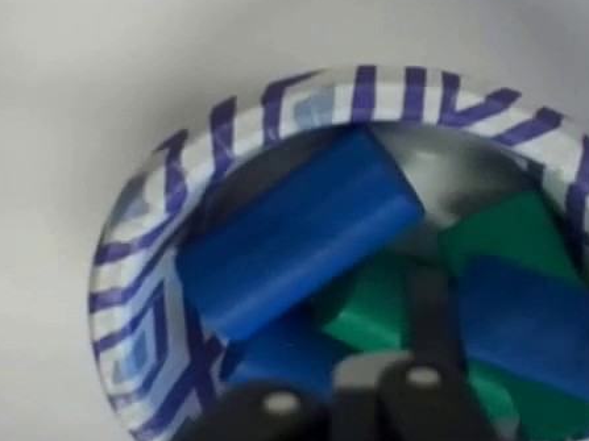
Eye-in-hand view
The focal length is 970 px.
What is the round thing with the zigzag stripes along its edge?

It looks like a patterned paper bowl.

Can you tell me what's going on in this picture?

A dark gripper is positioned over a white and purple patterned bowl holding several blue and green blocks on a pale surface.

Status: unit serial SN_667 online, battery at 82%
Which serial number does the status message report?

SN_667

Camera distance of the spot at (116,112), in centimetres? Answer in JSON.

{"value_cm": 25.9}

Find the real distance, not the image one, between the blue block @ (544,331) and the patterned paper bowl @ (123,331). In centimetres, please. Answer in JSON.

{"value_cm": 9.3}

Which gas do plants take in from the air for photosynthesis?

Carbon dioxide

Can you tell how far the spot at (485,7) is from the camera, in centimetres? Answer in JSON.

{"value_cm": 23.8}

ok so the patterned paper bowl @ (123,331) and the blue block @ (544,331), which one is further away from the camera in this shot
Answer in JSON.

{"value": "patterned paper bowl"}

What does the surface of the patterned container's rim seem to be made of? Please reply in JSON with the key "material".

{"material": "paper"}

